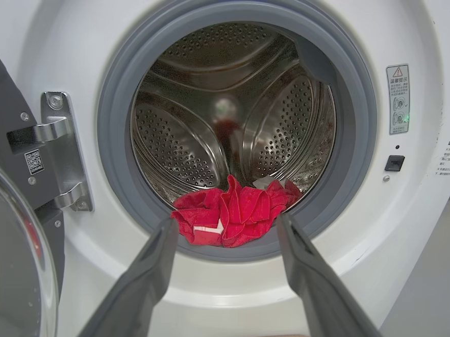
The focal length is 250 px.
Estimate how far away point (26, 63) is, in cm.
20.9
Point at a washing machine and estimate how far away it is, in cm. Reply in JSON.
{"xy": [126, 100], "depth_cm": 24.2}
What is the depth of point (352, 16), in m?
0.231
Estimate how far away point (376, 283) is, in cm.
37.7
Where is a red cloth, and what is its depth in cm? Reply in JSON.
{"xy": [247, 207], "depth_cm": 37.7}
